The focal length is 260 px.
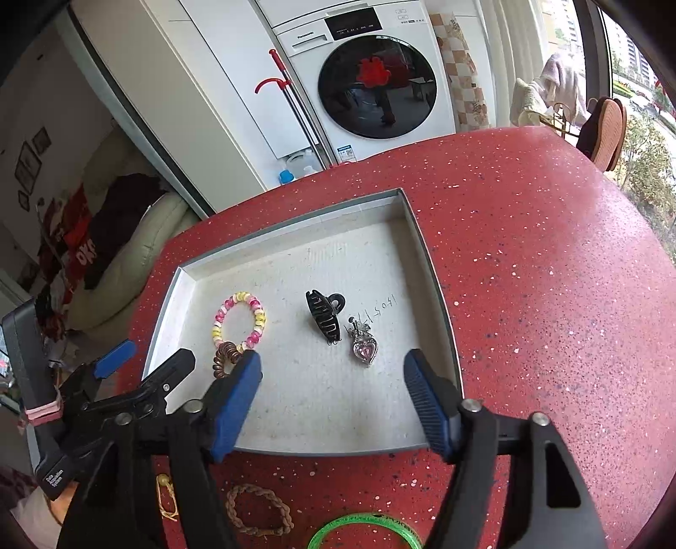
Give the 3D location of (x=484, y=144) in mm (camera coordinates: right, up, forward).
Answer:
(214, 201, 273)

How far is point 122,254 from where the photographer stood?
0.801 meters

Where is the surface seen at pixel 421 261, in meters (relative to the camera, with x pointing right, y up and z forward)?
(0.071, 0.021, 0.194)

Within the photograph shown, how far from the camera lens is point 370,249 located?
0.237 metres

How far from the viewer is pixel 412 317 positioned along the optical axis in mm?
185

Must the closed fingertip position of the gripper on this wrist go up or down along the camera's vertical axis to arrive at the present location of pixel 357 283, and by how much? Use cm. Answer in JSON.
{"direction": "up", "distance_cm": 4.1}

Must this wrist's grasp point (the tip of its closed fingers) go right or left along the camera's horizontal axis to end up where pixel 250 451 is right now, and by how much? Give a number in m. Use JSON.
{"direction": "left", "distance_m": 0.052}

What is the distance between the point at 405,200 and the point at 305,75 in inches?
37.85

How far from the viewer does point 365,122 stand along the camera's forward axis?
37.50 inches

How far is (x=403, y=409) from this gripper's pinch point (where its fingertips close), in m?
0.066

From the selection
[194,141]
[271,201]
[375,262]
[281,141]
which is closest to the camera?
[375,262]

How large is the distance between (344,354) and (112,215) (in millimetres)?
1281

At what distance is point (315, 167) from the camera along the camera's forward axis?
1152mm

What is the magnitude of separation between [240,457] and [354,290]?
17.2cm

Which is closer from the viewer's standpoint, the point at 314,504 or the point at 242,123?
the point at 314,504

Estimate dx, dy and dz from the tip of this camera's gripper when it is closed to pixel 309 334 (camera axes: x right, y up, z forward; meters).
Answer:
(-0.019, -0.001, 0.080)

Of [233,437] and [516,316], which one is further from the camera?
[516,316]

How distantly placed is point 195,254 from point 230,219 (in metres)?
0.080

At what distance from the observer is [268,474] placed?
15.6 cm

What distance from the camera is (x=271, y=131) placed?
3.326 ft

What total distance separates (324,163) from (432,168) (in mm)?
950

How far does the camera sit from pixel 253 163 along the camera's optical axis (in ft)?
2.868

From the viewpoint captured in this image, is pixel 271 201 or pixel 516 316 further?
pixel 271 201

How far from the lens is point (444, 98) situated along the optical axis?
0.822 m

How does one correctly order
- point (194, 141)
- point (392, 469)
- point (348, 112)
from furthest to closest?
1. point (348, 112)
2. point (194, 141)
3. point (392, 469)

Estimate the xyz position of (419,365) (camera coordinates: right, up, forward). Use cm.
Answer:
(3.5, -3.1, 9.7)

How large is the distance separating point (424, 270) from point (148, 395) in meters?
0.212
